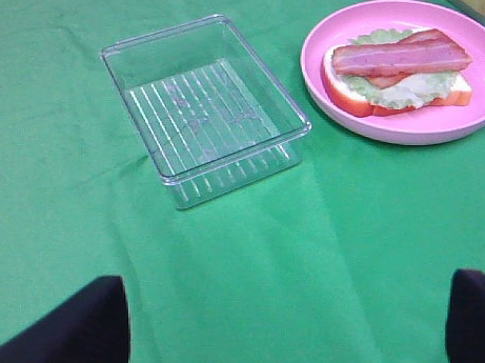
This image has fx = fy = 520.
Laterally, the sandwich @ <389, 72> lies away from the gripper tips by 10.6 centimeters right.
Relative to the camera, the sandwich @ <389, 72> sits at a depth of 50.5 centimeters.
